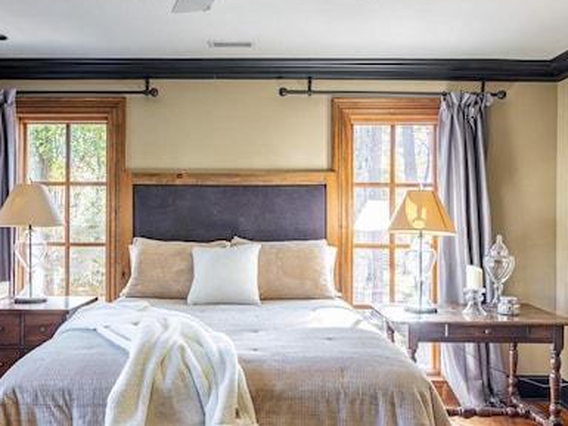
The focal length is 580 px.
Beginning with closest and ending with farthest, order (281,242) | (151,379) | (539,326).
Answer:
1. (151,379)
2. (539,326)
3. (281,242)

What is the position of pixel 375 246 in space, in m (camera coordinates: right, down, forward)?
(0.68, 0.26, 4.35)

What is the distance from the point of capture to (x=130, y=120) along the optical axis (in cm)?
426

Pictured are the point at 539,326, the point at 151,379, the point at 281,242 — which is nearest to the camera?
the point at 151,379

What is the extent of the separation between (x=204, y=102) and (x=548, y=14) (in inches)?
90.8

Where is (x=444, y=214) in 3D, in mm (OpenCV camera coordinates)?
(1009, 11, 3665)

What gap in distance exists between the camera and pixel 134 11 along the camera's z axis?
10.6 ft

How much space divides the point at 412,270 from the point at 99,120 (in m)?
2.58

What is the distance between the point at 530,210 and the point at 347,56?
5.76 ft

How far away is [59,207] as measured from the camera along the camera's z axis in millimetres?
4265

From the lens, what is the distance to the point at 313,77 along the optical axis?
14.1ft

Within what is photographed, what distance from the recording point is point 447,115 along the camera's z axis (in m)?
4.21

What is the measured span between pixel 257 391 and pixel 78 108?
2981 mm

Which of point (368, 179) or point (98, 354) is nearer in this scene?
point (98, 354)

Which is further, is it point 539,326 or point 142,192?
point 142,192

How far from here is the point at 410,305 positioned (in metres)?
3.73

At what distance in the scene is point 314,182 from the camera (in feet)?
13.9

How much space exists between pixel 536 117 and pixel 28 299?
3.80 m

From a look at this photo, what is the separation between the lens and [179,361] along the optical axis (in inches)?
80.1

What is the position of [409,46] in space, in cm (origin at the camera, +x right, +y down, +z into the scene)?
(84, -112, 395)

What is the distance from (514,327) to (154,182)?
2.59m

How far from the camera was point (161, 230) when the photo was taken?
13.7 ft

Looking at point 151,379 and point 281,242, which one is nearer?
point 151,379
